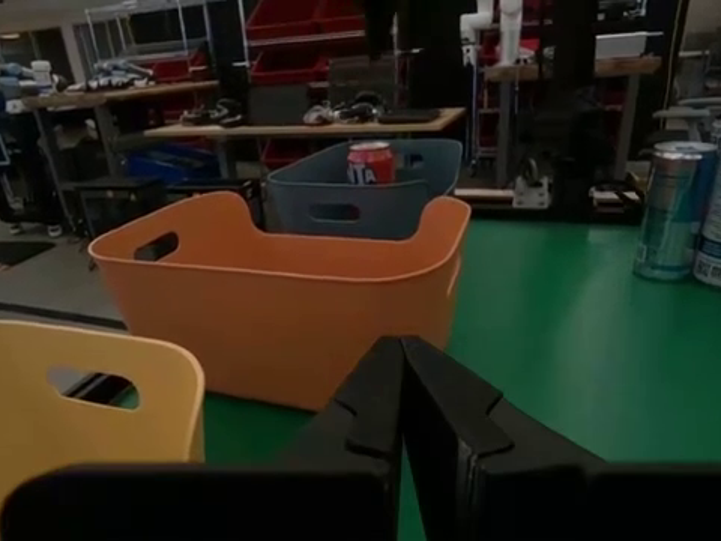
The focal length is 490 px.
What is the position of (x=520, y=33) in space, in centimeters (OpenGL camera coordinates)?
(82.2, 122.0, -252.2)

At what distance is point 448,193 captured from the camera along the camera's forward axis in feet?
1.998

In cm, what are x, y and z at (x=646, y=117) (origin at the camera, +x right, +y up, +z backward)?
(169.0, 90.2, -290.1)

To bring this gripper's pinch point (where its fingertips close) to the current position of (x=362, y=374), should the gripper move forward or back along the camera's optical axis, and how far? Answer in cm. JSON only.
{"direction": "back", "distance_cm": 2.7}

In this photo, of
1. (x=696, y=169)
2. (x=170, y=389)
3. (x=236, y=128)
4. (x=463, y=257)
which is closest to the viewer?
(x=170, y=389)

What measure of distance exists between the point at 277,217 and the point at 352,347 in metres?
0.249

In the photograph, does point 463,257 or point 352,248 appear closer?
point 352,248

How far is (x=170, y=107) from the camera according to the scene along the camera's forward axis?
11.731 ft

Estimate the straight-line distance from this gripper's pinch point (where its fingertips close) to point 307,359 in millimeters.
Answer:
235

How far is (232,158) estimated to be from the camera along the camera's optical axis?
3.302 metres

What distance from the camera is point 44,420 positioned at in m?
0.256

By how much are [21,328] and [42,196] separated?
3.909 meters

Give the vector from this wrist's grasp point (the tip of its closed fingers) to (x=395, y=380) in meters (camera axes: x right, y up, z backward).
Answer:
(-0.002, 0.002, 0.029)

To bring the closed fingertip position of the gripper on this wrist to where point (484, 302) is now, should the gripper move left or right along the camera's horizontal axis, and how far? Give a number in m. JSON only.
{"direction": "right", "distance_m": 0.116}

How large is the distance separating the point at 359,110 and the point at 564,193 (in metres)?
2.034

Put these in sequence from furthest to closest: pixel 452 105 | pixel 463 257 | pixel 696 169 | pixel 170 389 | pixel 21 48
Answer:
1. pixel 21 48
2. pixel 452 105
3. pixel 463 257
4. pixel 696 169
5. pixel 170 389

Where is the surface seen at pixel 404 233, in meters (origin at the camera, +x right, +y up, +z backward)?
(0.045, 0.038, -0.501)

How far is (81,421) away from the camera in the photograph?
24.9cm

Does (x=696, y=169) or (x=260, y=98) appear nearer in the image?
(x=696, y=169)

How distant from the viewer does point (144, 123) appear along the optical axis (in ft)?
11.630

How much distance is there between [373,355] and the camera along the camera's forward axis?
9.4 centimetres

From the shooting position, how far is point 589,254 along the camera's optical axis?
0.581 m

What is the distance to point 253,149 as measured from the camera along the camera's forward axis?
12.285ft

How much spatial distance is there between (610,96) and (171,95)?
113.81 inches

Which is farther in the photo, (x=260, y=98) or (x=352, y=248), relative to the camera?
(x=260, y=98)

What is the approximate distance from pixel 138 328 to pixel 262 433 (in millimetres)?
123

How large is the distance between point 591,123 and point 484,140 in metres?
2.893
